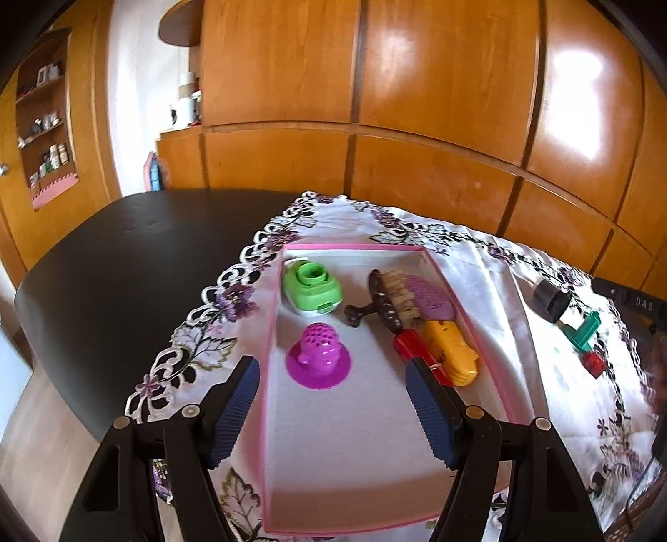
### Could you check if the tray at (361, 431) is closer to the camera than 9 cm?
No.

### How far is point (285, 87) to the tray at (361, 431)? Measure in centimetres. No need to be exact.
60

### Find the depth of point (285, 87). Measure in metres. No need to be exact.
0.41

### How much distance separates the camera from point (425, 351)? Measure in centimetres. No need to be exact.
21

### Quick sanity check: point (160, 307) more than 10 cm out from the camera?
Yes.

